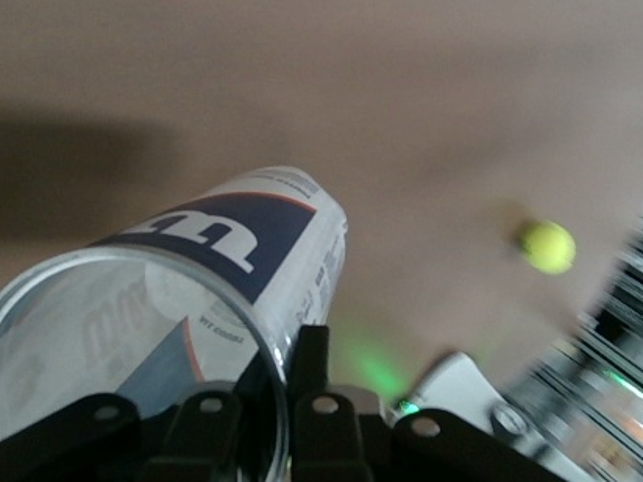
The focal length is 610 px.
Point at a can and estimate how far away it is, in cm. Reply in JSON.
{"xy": [161, 311], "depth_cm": 19.9}
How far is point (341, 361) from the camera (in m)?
0.660
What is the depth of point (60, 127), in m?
0.310
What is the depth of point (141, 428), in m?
0.109
